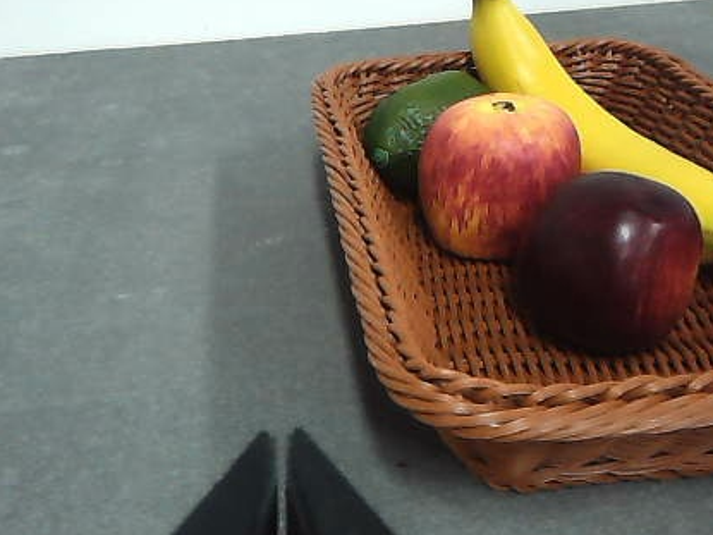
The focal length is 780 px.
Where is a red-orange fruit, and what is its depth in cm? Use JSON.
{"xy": [497, 172], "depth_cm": 31.8}
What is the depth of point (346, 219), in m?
0.29
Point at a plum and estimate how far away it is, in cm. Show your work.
Position in the image: (609, 260)
Edge pixels: (583, 349), (631, 175)
Size in the image = sqrt((631 - 583)^2 + (349 - 175)^2) = 180 px
Physical size: about 6.6 cm
Depth = focal length * physical size / size in the image = 780 * 6.6 / 180 = 28.6 cm
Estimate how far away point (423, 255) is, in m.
0.36
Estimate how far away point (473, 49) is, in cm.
41.4
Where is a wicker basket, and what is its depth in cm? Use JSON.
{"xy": [442, 325], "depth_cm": 31.8}
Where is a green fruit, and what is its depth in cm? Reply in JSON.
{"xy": [411, 117], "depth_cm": 38.4}
